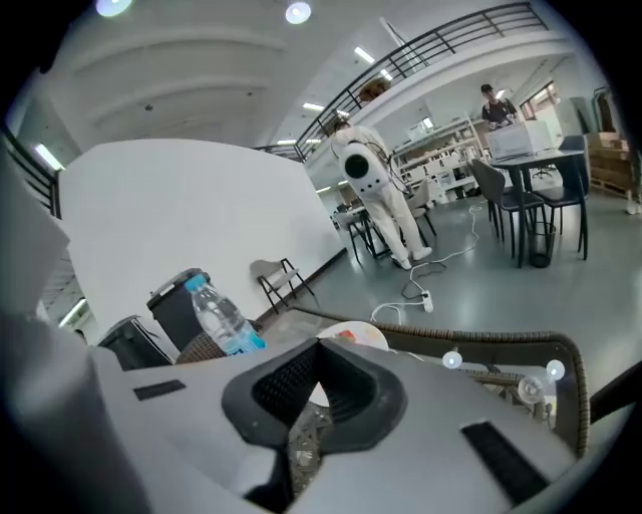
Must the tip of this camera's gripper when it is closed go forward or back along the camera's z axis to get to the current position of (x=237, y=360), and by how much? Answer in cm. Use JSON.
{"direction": "back", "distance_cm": 2.8}

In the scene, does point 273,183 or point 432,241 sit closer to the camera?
point 432,241

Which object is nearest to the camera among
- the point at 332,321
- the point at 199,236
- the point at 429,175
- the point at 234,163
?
the point at 332,321

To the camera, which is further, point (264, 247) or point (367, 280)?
point (264, 247)

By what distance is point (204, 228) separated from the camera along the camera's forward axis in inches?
58.94

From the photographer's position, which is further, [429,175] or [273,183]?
[429,175]

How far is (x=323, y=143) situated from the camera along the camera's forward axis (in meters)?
3.516

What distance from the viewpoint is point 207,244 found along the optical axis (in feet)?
4.967

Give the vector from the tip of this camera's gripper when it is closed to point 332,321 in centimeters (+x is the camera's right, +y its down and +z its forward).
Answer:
(3.2, 9.4, 23.6)

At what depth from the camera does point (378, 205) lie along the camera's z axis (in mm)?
1357

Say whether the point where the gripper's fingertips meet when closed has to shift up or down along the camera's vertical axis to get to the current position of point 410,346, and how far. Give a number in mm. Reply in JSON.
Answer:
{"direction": "down", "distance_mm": 82}

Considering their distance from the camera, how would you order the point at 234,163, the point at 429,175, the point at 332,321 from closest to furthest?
the point at 332,321 < the point at 234,163 < the point at 429,175

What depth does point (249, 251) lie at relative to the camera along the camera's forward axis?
72.38 inches

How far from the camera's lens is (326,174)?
4882 mm

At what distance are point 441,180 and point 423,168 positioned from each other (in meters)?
0.514

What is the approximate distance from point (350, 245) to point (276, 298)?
1.935 metres

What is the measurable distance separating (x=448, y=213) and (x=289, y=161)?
295.6cm

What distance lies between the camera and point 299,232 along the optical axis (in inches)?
92.52

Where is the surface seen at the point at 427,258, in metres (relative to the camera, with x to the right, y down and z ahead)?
(1.116, -0.009, 1.414)

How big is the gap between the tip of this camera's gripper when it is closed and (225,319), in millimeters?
174

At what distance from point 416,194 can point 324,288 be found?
1611 mm

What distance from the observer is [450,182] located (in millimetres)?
2500

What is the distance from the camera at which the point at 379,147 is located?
1.055m

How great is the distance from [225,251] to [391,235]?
73.60 inches

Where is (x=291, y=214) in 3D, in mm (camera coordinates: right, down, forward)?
(-478, -703, 2290)

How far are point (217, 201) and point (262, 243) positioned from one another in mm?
799

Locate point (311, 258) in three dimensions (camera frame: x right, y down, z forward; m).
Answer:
(-0.170, -0.013, 2.430)
